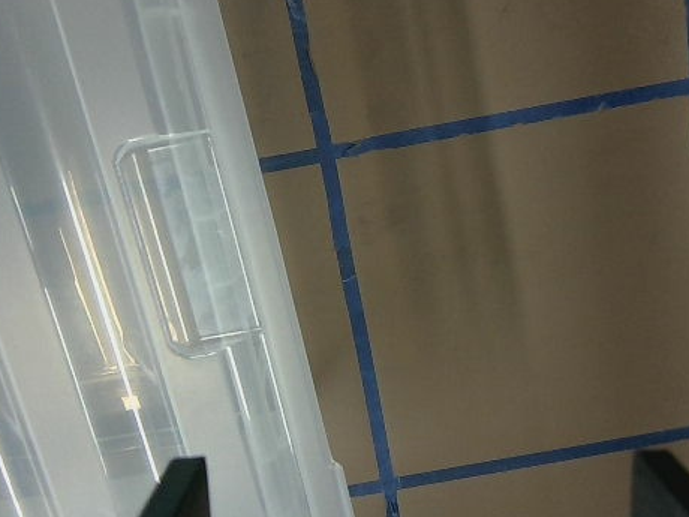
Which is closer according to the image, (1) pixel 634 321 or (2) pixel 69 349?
(2) pixel 69 349

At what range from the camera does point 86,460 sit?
0.417 m

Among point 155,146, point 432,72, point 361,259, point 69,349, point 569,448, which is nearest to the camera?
point 155,146

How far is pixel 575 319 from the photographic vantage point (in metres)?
0.469

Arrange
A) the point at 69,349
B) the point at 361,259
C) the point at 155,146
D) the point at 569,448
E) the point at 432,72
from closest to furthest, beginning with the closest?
the point at 155,146 → the point at 69,349 → the point at 432,72 → the point at 361,259 → the point at 569,448

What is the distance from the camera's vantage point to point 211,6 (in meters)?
0.274

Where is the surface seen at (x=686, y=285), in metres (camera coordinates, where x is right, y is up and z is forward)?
(0.229, -0.018, 0.462)

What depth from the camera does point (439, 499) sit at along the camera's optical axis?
1.667 ft

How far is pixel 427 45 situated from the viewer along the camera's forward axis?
1.375ft

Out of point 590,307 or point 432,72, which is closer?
point 432,72

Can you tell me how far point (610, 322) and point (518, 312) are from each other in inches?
2.48

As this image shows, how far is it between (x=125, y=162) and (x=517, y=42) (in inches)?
9.50

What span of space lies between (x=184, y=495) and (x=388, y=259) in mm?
333

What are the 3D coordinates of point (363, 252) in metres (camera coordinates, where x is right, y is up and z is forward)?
(0.012, 0.004, 0.456)

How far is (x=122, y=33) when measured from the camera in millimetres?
347

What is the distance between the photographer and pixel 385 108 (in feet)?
1.411

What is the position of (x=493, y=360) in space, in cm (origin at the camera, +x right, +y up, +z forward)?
(10.2, -6.9, 47.8)

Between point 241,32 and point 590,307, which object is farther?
point 590,307

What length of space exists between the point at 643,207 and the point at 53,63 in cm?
36.2

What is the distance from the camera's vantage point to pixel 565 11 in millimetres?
413

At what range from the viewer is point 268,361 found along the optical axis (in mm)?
306

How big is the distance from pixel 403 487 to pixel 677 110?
31.6cm

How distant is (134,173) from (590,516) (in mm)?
399
